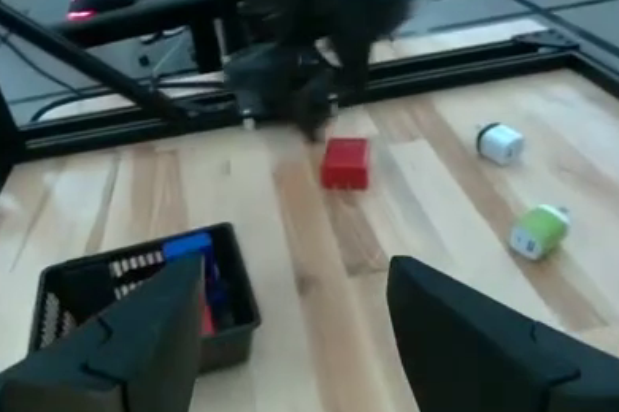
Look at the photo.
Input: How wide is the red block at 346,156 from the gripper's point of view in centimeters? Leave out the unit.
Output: 4
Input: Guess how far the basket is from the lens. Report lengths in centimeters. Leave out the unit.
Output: 40
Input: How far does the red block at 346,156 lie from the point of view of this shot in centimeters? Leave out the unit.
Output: 52
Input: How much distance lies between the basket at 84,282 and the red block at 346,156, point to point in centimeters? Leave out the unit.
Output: 28
